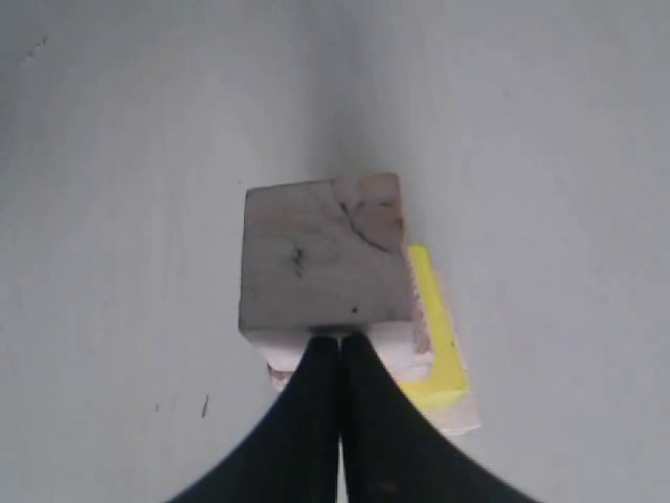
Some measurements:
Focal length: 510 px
The actual distance between pixel [297, 286] and pixel [649, 277] is close to 31.2 cm.
The actual distance between pixel [653, 329] and pixel [436, 339] is close to 21.0 cm.
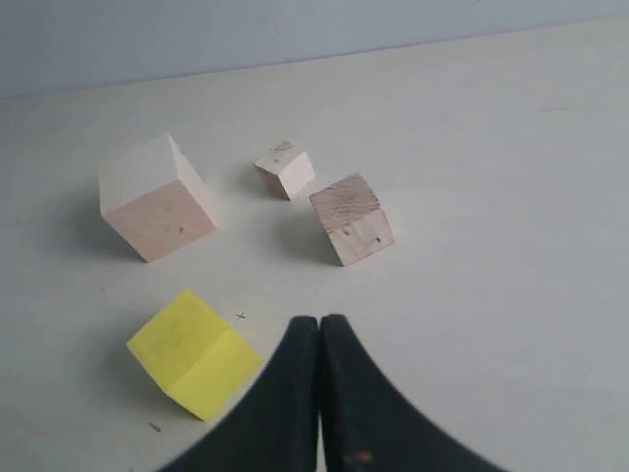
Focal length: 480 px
The actual distance between pixel [44, 171] and pixel [276, 231] is close to 41.1 cm.
The actual distance between pixel [434, 281] and pixel [61, 339] is close to 35.7 cm.
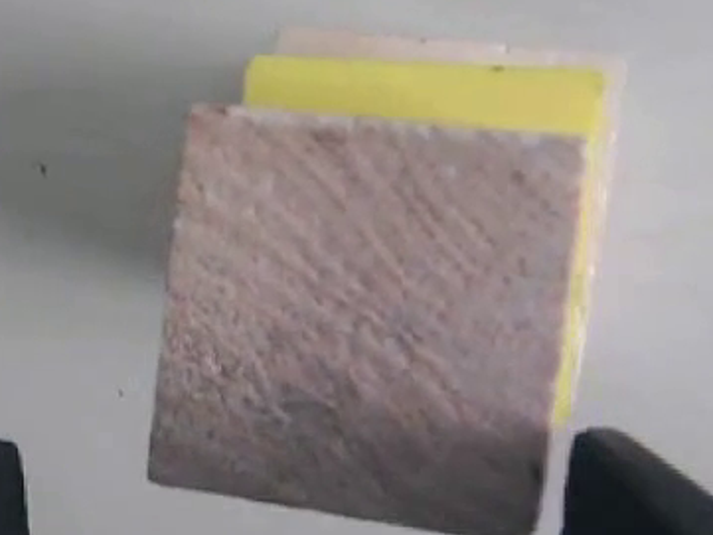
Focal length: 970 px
The actual distance between pixel [143, 374] and pixel [340, 206] is close to 22.5 cm.
The actual distance between pixel [64, 387] and pixel [324, 192] is close to 24.0 cm.
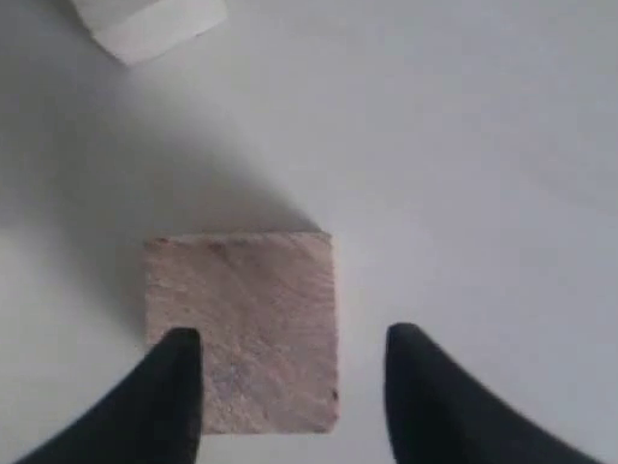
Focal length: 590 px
The actual distance between pixel [214, 89] and pixel [233, 198] is close to 3.9 cm.
The actual distance between pixel [53, 266] and pixel [72, 361] is close to 3.3 cm.
